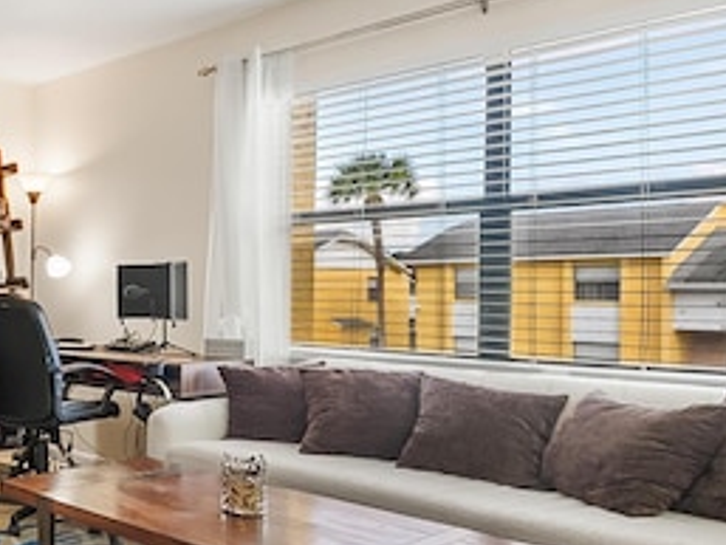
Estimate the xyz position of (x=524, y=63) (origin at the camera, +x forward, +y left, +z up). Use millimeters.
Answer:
(3490, -576, 809)

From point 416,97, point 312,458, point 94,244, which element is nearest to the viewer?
point 312,458

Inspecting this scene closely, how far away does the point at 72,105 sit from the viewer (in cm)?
496

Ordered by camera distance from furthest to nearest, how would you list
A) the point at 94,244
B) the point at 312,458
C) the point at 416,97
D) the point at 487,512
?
the point at 94,244
the point at 416,97
the point at 312,458
the point at 487,512

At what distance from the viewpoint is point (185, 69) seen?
4409 millimetres

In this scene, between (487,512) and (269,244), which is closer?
(487,512)

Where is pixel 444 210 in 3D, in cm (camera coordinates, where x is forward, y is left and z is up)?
(366, -30, 26)

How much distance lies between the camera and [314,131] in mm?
4037

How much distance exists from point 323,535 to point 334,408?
1.24 m

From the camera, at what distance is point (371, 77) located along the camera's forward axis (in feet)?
12.5

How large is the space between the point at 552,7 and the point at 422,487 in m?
1.89

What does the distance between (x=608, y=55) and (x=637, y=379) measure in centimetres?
118

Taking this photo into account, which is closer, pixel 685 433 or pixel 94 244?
pixel 685 433

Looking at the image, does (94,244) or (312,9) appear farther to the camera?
(94,244)

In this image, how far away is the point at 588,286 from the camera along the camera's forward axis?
3.32m

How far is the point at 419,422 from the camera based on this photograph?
3.02 metres

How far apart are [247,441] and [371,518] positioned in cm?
123

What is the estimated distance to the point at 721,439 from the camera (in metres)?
2.58

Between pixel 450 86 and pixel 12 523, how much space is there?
104 inches

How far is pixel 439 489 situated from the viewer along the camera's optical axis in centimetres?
265

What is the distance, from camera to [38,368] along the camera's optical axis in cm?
317

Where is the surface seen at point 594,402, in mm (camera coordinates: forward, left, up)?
(2844, -695, -423)

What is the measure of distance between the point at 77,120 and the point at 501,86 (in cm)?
270
